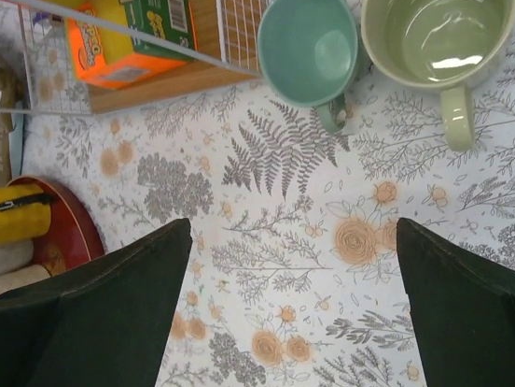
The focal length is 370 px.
Is the handle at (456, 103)'s pixel column index in the image higher than the green mug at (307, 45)'s? Format: JSON

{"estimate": "yes"}

Suppose both were swapped for identical balls at the same spots. Which ball would appear larger, the green mug or the handle? Format: JSON

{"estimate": "the handle"}

If the handle swapped spots with whatever lies at the centre of the frame, would the centre item head left or right? Format: JSON

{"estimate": "right"}

